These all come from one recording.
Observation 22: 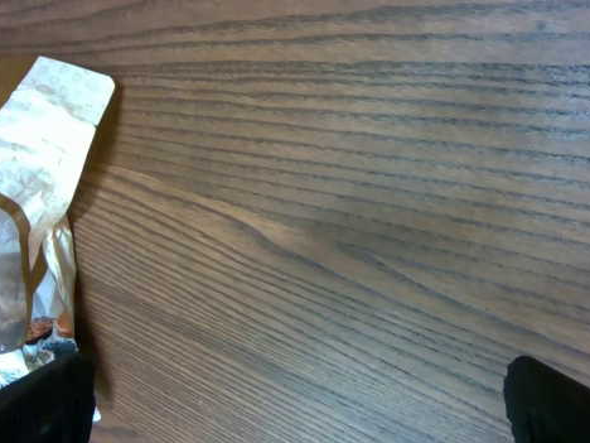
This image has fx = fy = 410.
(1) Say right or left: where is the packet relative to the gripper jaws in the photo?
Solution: left
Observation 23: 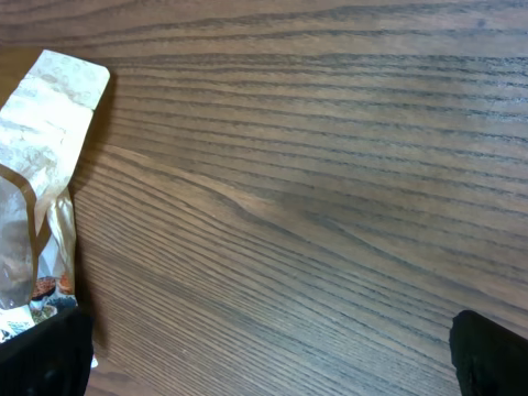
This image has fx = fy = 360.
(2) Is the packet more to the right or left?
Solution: left
